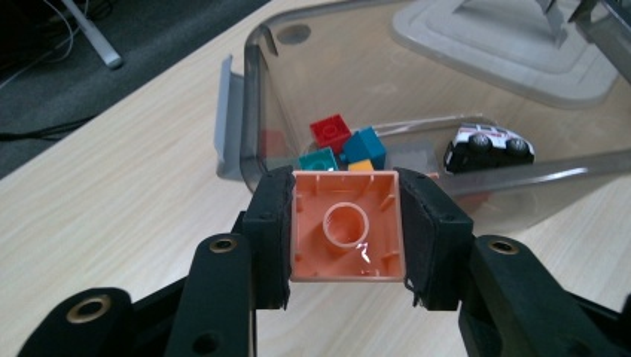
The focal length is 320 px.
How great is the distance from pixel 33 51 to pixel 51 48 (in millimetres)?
71

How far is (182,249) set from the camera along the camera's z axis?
0.948ft

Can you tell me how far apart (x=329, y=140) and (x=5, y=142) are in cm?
160.4

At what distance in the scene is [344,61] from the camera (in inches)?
10.98

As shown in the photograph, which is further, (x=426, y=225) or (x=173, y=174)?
(x=173, y=174)

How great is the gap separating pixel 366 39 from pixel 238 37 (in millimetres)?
243

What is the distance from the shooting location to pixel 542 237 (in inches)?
10.14

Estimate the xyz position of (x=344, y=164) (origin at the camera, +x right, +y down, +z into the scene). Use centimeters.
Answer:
(2.7, -1.3, 30.1)

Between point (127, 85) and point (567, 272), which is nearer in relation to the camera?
point (567, 272)

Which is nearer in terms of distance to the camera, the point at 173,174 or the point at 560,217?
the point at 560,217

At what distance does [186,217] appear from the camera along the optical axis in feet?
1.001

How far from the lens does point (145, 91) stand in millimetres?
407

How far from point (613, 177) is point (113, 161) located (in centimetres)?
41.3

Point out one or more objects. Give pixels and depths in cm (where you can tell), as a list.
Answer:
- black-and-white toy car [490,146]: 25.4 cm
- small orange brick [360,164]
- red brick [332,133]: 31.0 cm
- orange building brick [346,226]: 10.2 cm

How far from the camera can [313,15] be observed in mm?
235

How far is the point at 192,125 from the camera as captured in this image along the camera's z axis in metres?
0.366

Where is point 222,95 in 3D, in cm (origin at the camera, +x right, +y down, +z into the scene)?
(-5.7, -5.1, 19.9)

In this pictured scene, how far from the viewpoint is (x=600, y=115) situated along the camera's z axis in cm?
30.9
